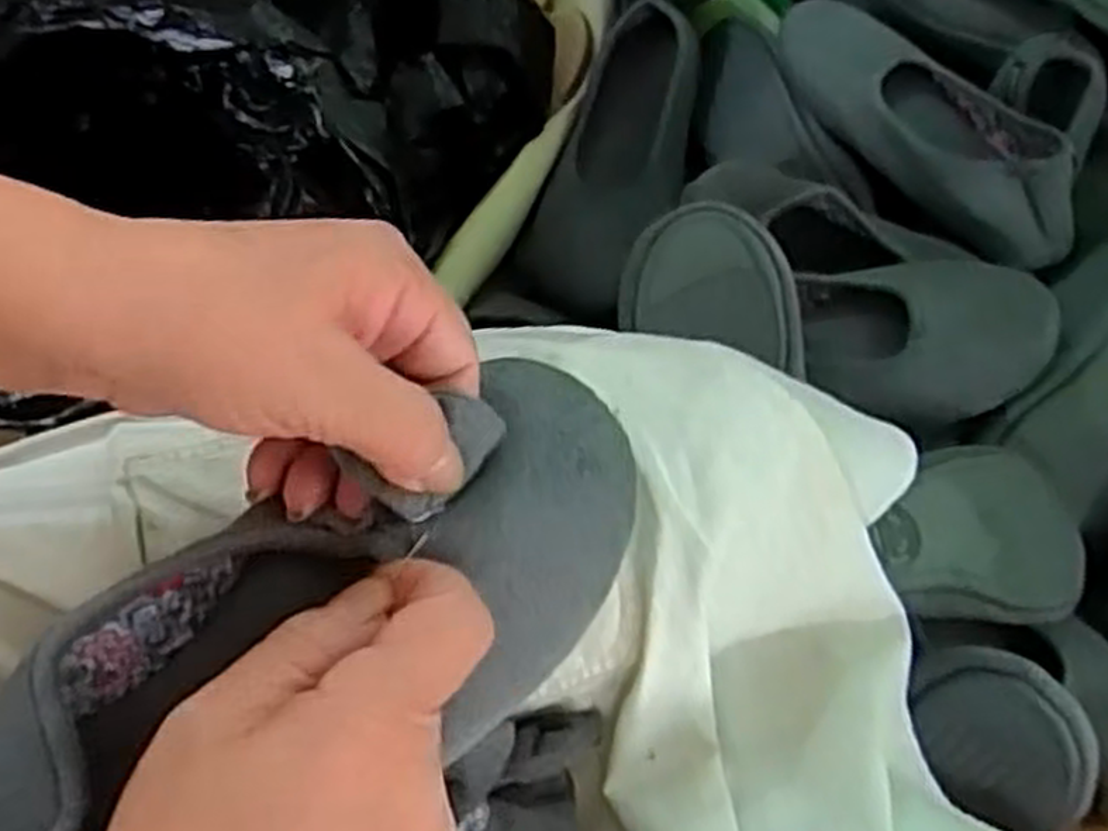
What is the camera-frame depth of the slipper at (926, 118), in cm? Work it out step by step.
Edge pixels: (777, 43), (1073, 225)
Actual span parallel to the image plane ≈ 23.4 cm
Span in pixels = √((1073 - 777)² + (225 - 43)²) = 347 px
Focal length ≈ 1090 px
Distance from the camera = focal length × actual span / span in pixels = 1090 × 23.4 / 347 = 73.5 cm
